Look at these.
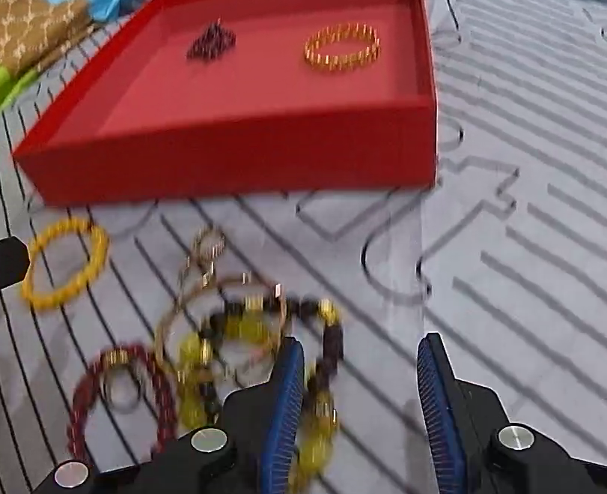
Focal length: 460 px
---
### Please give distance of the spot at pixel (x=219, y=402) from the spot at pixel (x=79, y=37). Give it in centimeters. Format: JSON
{"estimate_cm": 51.2}

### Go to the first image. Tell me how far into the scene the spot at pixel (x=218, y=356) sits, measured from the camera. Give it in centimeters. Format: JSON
{"estimate_cm": 18.8}

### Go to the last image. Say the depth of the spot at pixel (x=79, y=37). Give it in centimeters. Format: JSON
{"estimate_cm": 48.9}

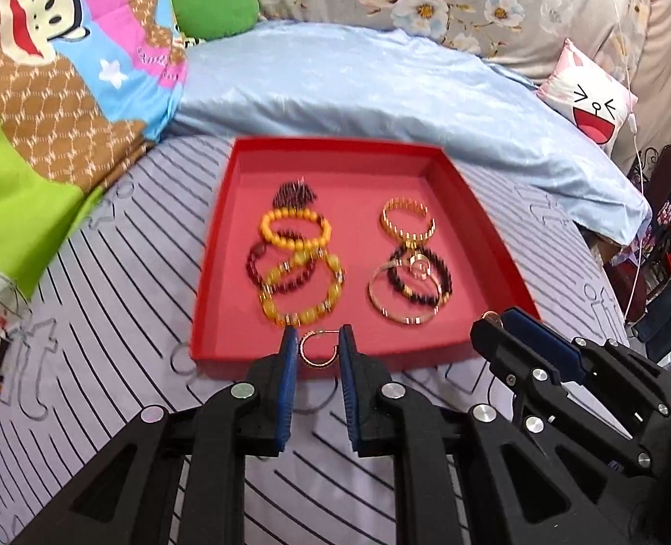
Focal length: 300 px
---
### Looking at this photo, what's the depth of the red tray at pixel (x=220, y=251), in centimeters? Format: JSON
{"estimate_cm": 22.9}

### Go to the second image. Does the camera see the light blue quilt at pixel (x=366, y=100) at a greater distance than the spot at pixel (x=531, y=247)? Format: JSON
{"estimate": true}

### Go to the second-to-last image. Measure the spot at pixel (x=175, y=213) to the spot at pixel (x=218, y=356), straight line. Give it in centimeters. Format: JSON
{"estimate_cm": 9.2}

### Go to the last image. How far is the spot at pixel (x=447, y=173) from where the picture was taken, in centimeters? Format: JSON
{"estimate_cm": 31.3}

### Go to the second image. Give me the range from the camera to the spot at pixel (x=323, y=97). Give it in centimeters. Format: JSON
{"estimate_cm": 40.7}

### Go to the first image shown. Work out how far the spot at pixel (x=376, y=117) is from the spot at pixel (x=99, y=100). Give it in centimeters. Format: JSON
{"estimate_cm": 23.4}

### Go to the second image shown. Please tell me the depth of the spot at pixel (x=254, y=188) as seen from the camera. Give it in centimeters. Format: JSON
{"estimate_cm": 30.8}

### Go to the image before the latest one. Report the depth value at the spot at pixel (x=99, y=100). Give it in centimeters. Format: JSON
{"estimate_cm": 31.7}

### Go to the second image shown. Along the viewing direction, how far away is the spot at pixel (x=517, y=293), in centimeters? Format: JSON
{"estimate_cm": 21.3}

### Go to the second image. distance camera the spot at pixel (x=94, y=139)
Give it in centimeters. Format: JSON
{"estimate_cm": 27.9}

